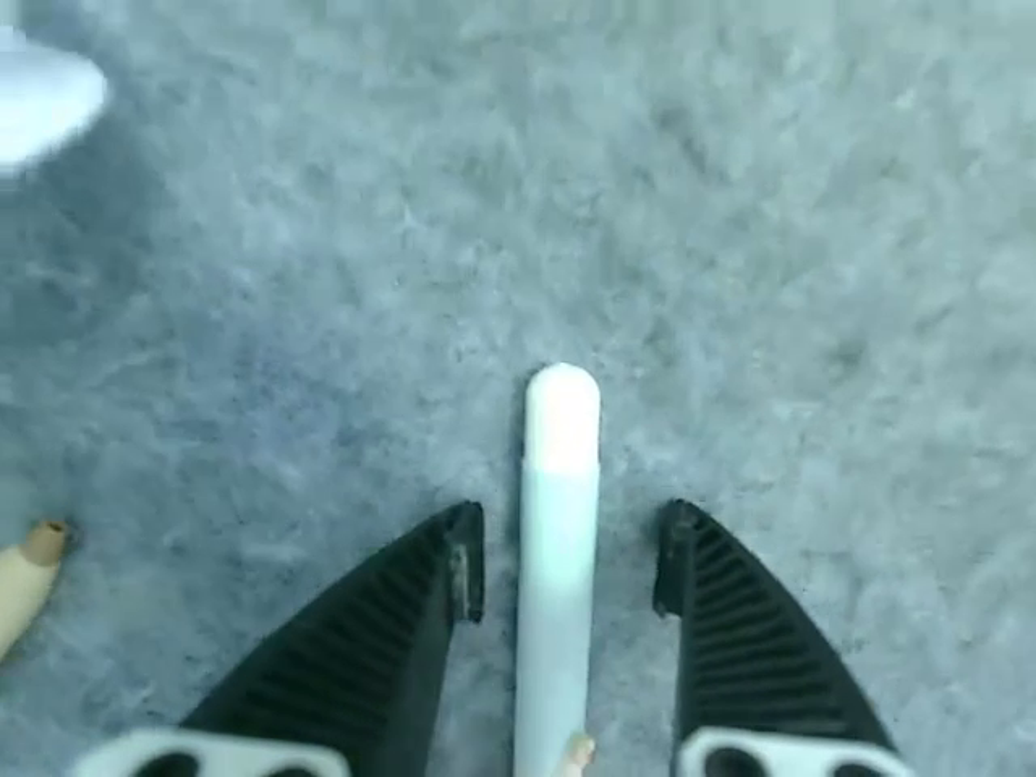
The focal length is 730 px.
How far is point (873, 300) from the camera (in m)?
0.113
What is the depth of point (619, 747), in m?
0.135
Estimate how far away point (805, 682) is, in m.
0.086
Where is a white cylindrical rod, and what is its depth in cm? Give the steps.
Pixel: (562, 397)
Endpoints: (520, 569), (592, 572)
Apparent size = sqrt((592 - 520)^2 + (572 - 569)^2) = 72 px
Real size ≈ 1.2 cm
Depth = focal length * real size / apparent size = 730 * 1.2 / 72 = 12.2 cm
